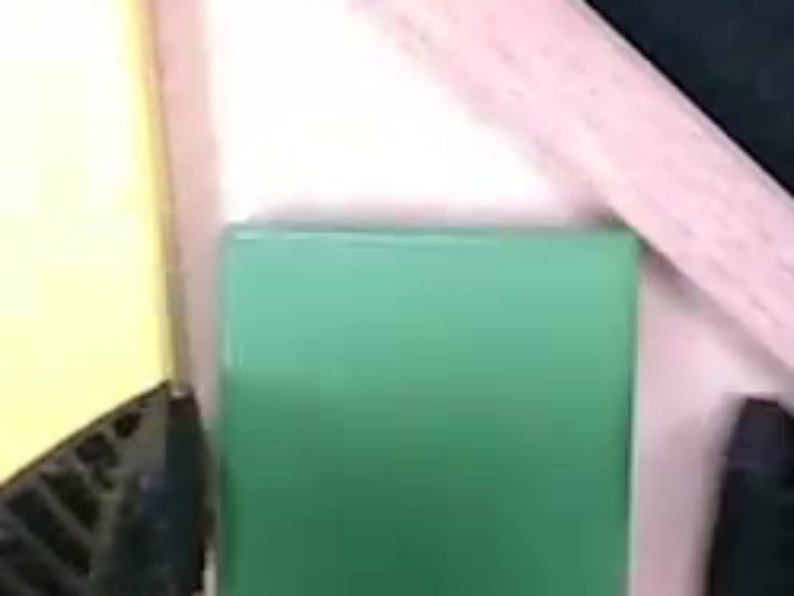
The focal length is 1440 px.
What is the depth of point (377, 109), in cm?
12.8
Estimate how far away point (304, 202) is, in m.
0.132
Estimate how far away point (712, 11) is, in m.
0.125
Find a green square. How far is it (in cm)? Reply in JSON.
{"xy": [425, 431], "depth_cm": 12.7}
